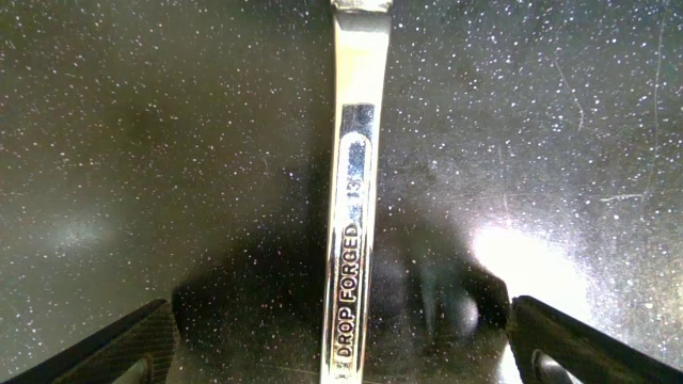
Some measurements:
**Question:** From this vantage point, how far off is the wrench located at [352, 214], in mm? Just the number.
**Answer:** 96

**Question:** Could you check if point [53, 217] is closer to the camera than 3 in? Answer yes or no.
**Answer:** no

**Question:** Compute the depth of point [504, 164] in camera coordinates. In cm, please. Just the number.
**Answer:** 10.0

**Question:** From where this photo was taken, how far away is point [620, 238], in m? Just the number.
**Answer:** 0.099

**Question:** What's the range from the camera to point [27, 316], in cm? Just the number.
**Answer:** 10.0

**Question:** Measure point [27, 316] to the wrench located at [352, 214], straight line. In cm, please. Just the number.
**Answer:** 9.9

